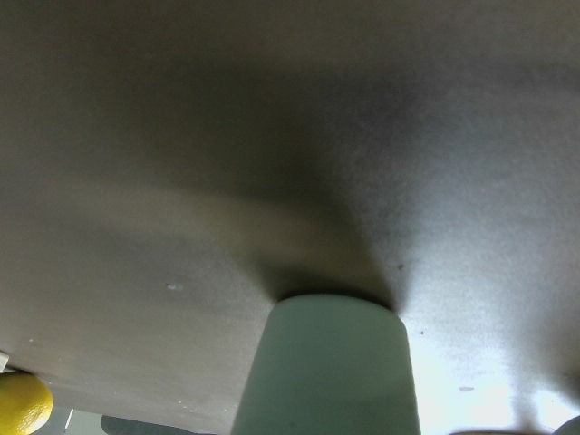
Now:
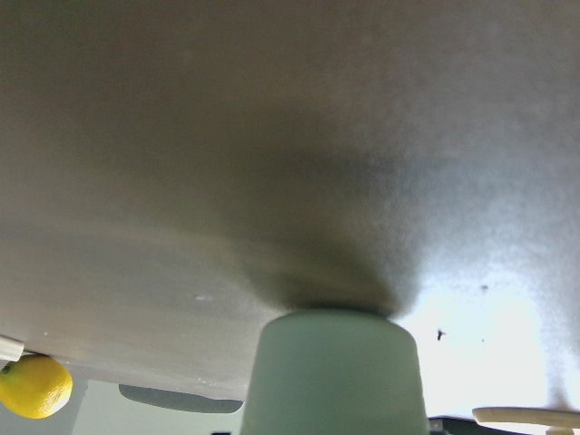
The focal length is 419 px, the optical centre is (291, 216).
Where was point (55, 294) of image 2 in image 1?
[43, 285]
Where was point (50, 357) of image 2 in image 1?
[33, 375]
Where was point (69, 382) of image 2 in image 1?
[50, 402]
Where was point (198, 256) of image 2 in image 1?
[167, 236]
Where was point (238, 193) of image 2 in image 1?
[192, 168]
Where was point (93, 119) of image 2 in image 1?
[80, 100]
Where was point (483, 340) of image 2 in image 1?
[426, 334]
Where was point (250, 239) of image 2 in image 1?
[207, 216]
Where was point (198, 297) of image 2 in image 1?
[170, 286]
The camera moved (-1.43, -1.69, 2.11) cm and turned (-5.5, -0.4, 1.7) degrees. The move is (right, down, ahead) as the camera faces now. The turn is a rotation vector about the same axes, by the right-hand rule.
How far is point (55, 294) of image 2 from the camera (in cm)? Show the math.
Match in image 1: (43, 285)
Lens distortion: small
Corrected for the turn = (43, 285) rotated by (5.5, 0.4, -1.7) degrees = (51, 251)
Parallax in y = 251 - 294 = -43 px
Pixels from centre = 251 - 216 = 35 px
Depth = (focal length * move down - pixels from centre * move ahead) / parallax = (419 * (-1.69) - 35 * 2.11) / (-43) = (-708.11 - 73.85) / (-43) = -781.96 / (-43) = 18.2 cm
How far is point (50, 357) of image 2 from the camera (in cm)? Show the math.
Match in image 1: (33, 375)
Lens distortion: small
Corrected for the turn = (33, 375) rotated by (5.5, 0.4, -1.7) degrees = (49, 337)
Parallax in y = 337 - 357 = -20 px
Pixels from centre = 337 - 216 = 121 px
Depth = (focal length * move down - pixels from centre * move ahead) / parallax = (419 * (-1.69) - 121 * 2.11) / (-20) = (-708.11 - 255.31) / (-20) = -963.42 / (-20) = 48.2 cm
